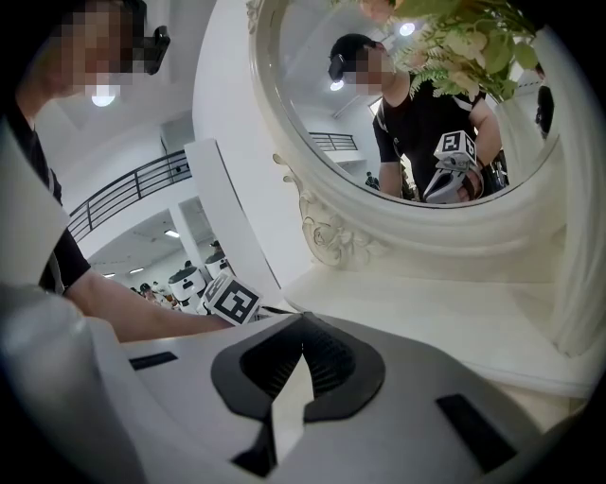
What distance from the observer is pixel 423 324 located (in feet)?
0.430

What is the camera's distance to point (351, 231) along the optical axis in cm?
25.2

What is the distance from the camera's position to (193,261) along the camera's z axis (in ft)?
7.423

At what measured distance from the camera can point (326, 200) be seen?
248mm

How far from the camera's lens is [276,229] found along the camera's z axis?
0.617 metres

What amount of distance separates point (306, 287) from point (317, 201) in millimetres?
201

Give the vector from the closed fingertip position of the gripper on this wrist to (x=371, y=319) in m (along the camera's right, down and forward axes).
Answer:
(0.104, 0.057, 0.075)

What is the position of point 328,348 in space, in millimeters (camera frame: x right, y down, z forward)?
(14, 63, 74)

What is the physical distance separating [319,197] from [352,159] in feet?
13.097

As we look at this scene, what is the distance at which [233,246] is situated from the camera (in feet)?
3.032

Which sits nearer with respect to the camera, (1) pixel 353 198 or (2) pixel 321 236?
(1) pixel 353 198

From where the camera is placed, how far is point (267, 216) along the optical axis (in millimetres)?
639

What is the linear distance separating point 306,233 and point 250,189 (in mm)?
489

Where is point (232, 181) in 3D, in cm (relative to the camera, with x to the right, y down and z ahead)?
(-51.1, -44.9, 91.2)

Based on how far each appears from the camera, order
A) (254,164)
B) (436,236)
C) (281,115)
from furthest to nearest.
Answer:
(254,164), (281,115), (436,236)

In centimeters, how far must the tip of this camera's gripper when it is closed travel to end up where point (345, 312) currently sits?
14.8

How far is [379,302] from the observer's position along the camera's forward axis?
20.3 centimetres

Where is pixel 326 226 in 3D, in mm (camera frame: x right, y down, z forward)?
(44, -35, 284)

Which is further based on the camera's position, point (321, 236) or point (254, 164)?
point (254, 164)

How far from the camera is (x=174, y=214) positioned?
215.5cm

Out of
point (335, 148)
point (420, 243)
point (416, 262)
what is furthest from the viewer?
point (335, 148)

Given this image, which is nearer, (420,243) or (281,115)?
(420,243)

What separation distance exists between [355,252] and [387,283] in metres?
0.080

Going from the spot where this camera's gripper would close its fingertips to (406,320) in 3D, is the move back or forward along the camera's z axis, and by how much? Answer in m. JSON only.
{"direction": "forward", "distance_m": 0.044}

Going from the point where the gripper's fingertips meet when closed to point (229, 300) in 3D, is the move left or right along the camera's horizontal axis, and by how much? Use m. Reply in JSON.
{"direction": "left", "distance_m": 0.106}

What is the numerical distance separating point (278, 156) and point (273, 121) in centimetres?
7.9

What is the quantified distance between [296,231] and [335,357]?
0.427 m
